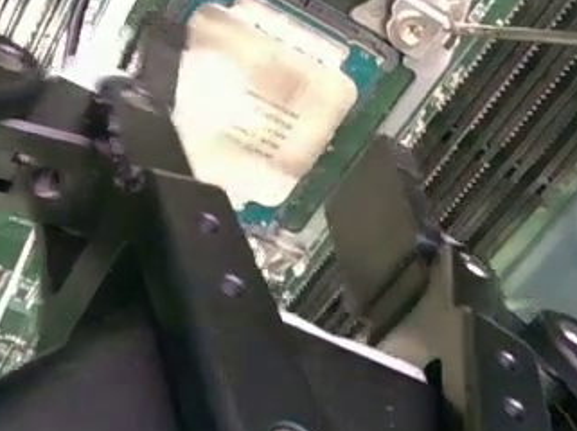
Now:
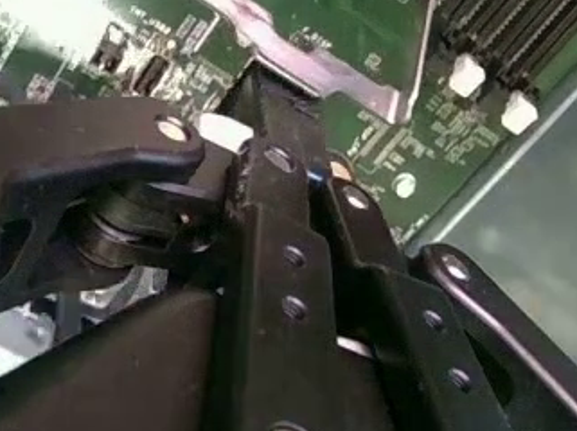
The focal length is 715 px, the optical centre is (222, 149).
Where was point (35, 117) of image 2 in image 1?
on the gripper
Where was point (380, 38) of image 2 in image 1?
hidden
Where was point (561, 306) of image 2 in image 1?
out of view
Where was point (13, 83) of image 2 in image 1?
out of view
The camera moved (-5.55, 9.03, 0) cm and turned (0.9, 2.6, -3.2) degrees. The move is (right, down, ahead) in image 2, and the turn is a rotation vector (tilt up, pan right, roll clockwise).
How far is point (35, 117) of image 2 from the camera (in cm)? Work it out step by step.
Match in image 1: it moves with the camera, so can't triangulate
Estimated depth: about 10.0 cm
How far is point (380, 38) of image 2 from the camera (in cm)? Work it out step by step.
Match in image 1: hidden, so can't triangulate
Estimated depth: about 20.9 cm
